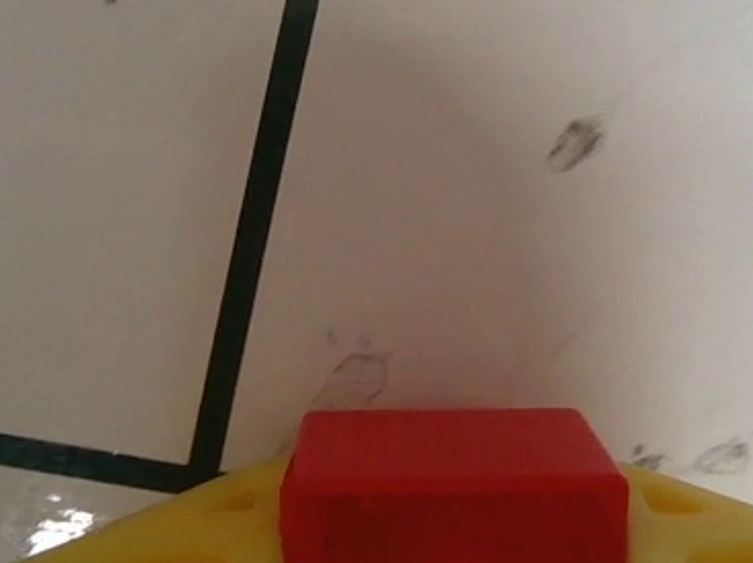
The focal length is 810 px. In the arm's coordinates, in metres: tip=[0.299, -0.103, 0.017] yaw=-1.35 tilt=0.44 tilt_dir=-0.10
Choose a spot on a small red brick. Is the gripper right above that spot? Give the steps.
Small red brick: pixel (456, 535)
Going straight down, the gripper lands at: (440, 506)
Offset right in the picture ~ -0.002 m
Offset up in the picture ~ 0.006 m, after correcting for the viewing angle (in raw pixels, the point is below the landing spot)
Picture right, in the arm's axes = (cos(yaw), sin(yaw)) = (cos(-1.35), sin(-1.35)) = (0.219, -0.976)
Picture up, in the arm's axes = (-sin(yaw), cos(yaw)) = (0.976, 0.219)
Move = offset right * picture right + offset up * picture up = -0.002 * (0.219, -0.976) + 0.006 * (0.976, 0.219) = (0.005, 0.003) m
New position = tip + move = (0.299, -0.103) + (0.005, 0.003) = (0.304, -0.100) m
Length of the move = sqrt(0.005**2 + 0.003**2) = 0.006 m
Lined up (within 0.02 m)? 0.006 < 0.02, so yes
